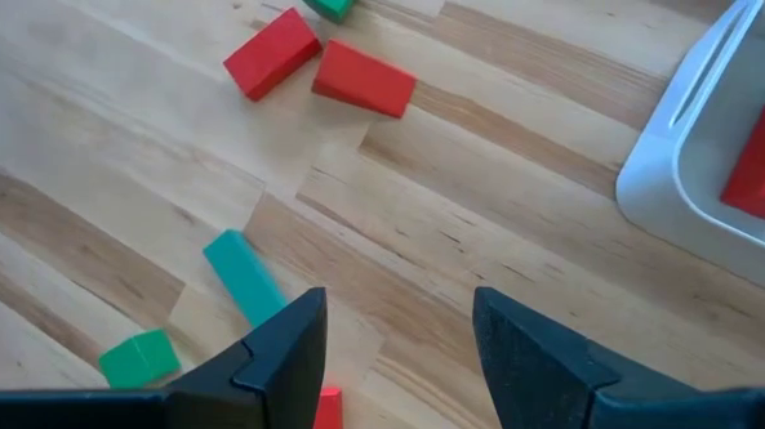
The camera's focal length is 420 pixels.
Q: I need to center on the red block at pixel (284, 45). Shift left or right?
A: left
Q: How far must I push the gripper forward so the fingertips line up with the red block at pixel (284, 45), in millimeters? Roughly is fine. Number only.
A: 208
Q: How far must you still advance to be level with the green cube at pixel (141, 361), in millimeters? Roughly is fine. Number only.
A: 121
